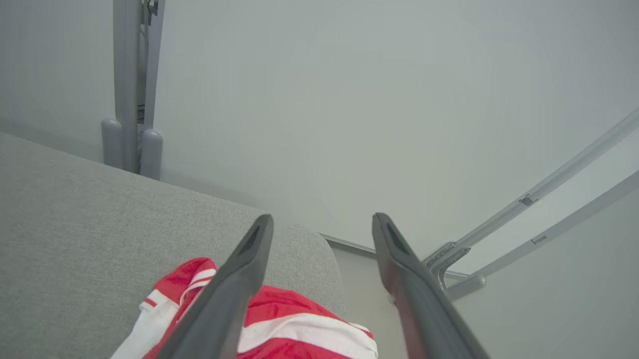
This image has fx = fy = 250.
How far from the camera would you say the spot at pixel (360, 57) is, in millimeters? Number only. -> 451
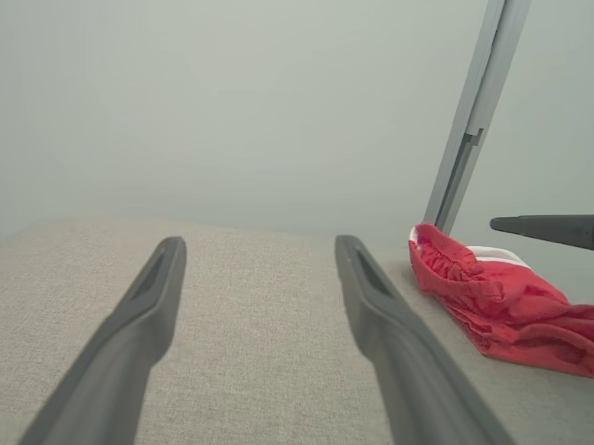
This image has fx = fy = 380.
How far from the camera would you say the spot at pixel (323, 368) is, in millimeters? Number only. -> 288
